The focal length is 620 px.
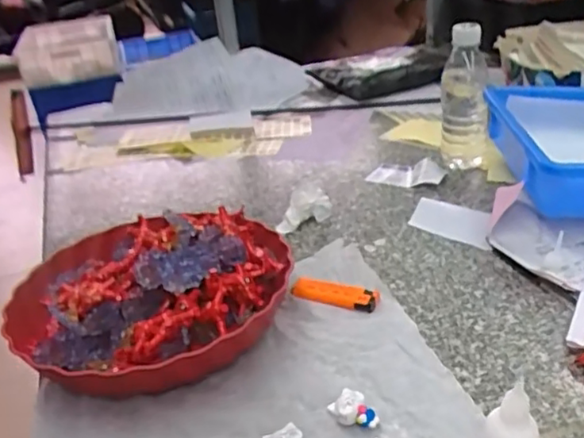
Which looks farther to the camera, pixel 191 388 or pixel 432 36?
pixel 432 36

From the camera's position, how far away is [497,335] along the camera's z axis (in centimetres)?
50.7

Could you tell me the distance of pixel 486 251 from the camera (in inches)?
24.17

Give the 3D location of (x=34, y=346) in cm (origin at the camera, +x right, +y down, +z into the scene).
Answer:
(-20.0, 10.0, 49.3)

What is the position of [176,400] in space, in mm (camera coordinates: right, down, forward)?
(-90, 142, 487)

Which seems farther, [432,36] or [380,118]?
[432,36]

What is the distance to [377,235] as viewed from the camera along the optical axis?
2.218 ft

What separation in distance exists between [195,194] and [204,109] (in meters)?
0.34

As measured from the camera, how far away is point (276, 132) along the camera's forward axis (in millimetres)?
1018

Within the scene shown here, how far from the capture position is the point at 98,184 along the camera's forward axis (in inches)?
34.59

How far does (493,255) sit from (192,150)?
1.659 feet

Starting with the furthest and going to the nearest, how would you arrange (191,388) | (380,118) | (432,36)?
(432,36) > (380,118) > (191,388)

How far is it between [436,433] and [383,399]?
4.6 cm

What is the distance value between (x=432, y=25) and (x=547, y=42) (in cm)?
49.3

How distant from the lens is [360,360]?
49.6 cm

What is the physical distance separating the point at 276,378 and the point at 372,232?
24.2 cm

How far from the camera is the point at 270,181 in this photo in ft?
2.75

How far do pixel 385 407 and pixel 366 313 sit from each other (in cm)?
11.7

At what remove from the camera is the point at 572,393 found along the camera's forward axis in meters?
0.44

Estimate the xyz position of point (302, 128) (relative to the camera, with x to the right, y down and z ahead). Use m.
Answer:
(0.018, -0.144, 0.992)

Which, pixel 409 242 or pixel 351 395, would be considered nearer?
pixel 351 395

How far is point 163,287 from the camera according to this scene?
523 mm

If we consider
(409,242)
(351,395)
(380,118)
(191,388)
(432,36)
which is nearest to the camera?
(351,395)
